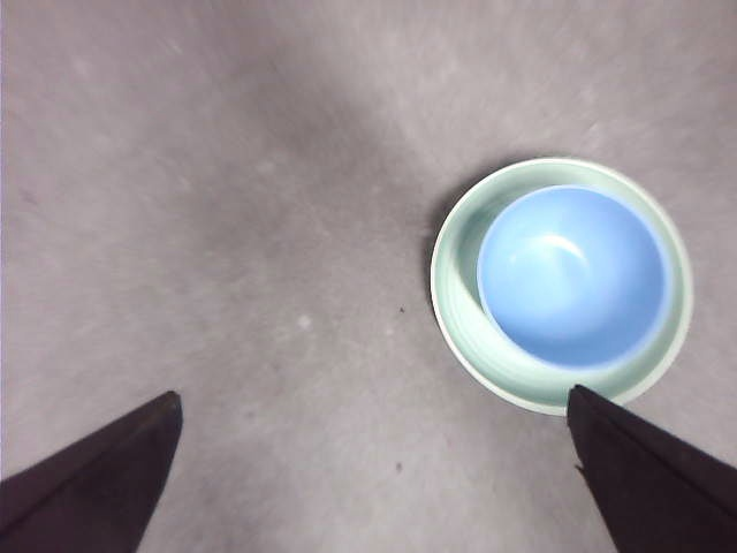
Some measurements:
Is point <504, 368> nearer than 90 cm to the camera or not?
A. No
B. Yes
B
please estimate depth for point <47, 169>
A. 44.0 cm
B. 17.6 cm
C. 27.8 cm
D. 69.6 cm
A
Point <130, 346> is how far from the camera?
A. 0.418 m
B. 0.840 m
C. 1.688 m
A
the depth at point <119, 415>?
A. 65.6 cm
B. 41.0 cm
B
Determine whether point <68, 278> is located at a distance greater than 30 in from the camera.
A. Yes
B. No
B
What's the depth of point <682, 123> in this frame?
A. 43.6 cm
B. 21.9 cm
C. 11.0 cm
A
